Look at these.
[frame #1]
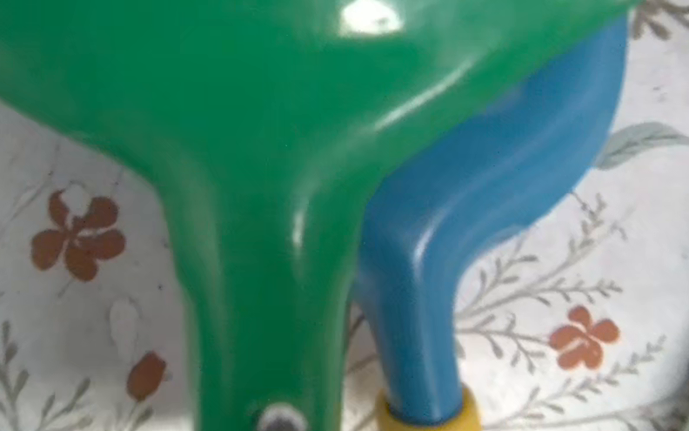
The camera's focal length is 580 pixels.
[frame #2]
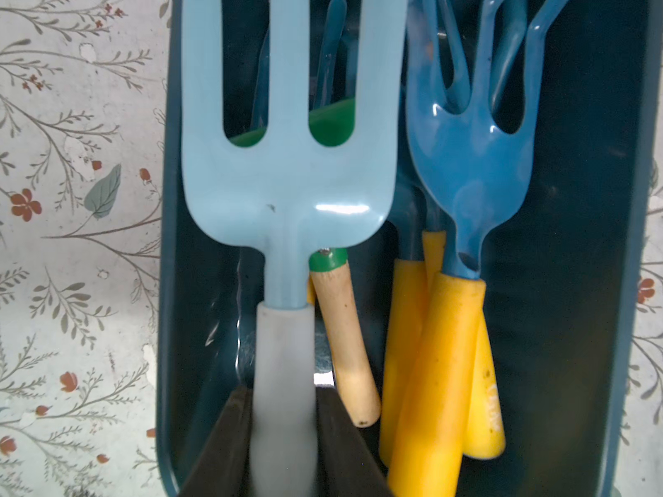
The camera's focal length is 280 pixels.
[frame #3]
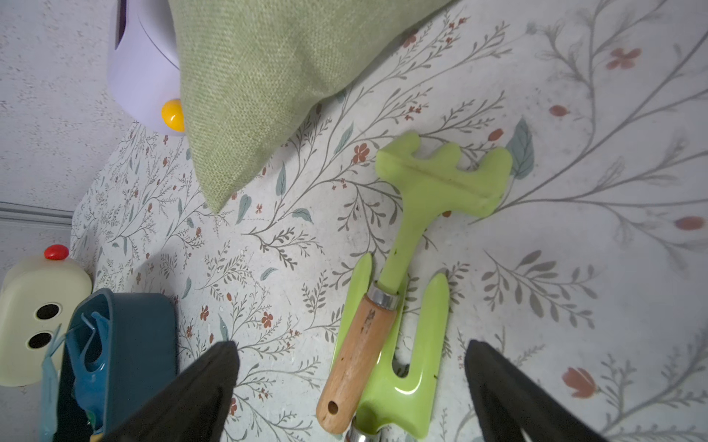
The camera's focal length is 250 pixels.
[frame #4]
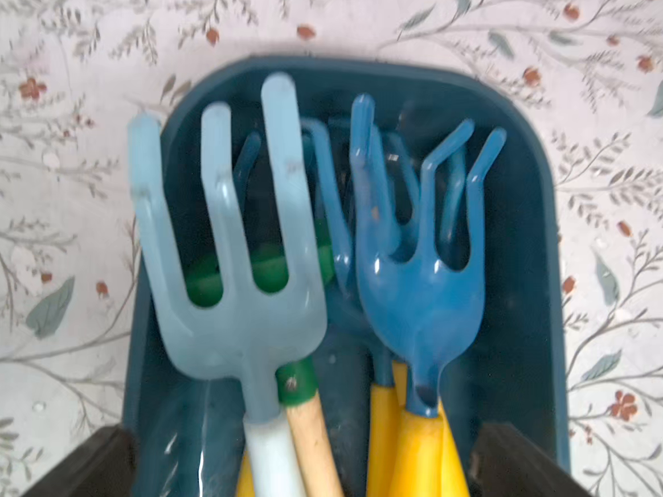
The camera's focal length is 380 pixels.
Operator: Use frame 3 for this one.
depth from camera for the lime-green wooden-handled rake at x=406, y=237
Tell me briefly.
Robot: About 147 millimetres from the camera.
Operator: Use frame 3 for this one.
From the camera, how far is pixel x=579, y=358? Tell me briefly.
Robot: 118 millimetres, roughly.
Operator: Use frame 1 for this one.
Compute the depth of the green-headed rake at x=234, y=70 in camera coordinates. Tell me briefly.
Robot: About 56 millimetres.
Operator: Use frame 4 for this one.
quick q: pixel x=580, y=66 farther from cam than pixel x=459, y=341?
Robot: Yes
